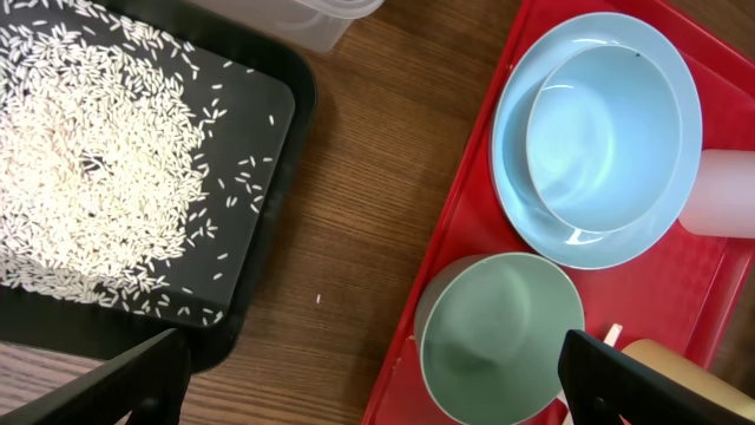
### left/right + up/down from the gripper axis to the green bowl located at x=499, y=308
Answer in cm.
right by 9.4 and down by 12.2

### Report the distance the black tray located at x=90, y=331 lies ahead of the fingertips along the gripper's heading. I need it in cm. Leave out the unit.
9.0

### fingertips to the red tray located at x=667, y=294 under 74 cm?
yes

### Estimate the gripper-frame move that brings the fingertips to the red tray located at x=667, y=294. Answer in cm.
right by 25.8, down by 14.1 and forward by 20.1

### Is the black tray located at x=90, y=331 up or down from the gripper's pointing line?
down

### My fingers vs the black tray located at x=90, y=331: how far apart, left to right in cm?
left by 16.0

